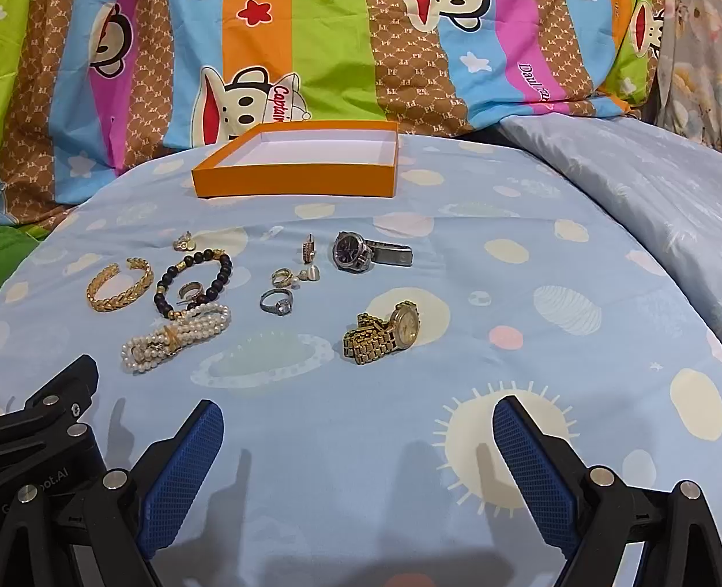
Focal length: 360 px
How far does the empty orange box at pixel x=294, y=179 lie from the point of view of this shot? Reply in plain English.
The depth of the empty orange box at pixel x=294, y=179 is 32.5 cm.
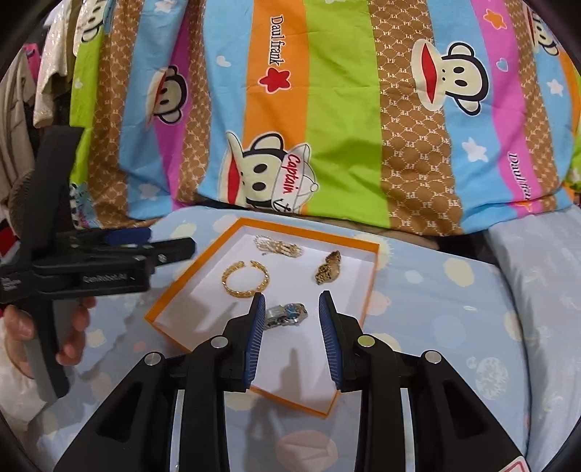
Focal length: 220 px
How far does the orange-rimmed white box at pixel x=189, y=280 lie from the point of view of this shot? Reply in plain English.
The depth of the orange-rimmed white box at pixel x=189, y=280 is 25.9 cm.
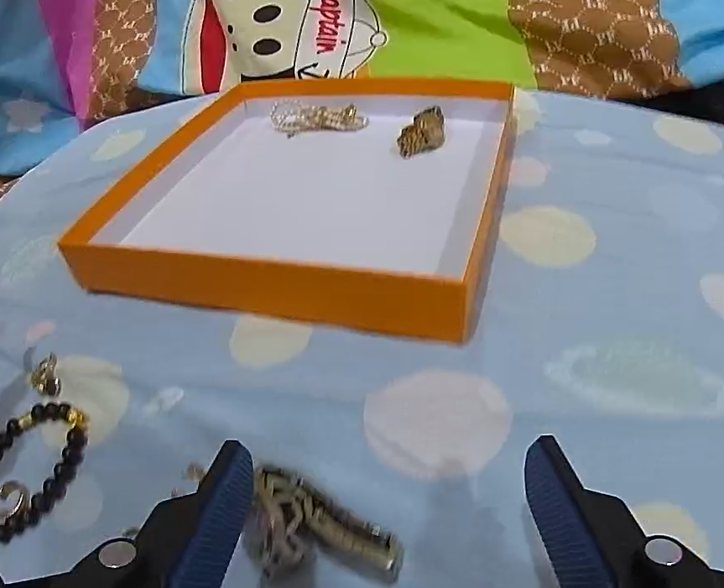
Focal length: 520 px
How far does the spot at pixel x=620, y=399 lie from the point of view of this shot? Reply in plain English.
The depth of the spot at pixel x=620, y=399 is 16.3 cm.
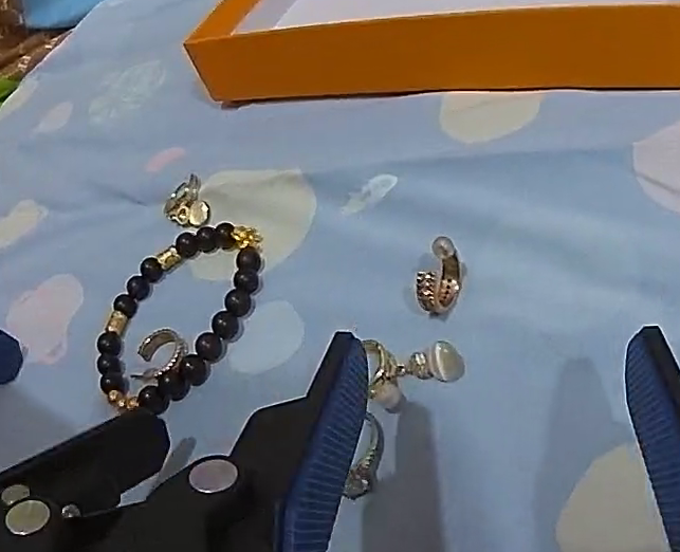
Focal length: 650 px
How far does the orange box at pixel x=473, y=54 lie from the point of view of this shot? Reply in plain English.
The depth of the orange box at pixel x=473, y=54 is 20.5 cm.
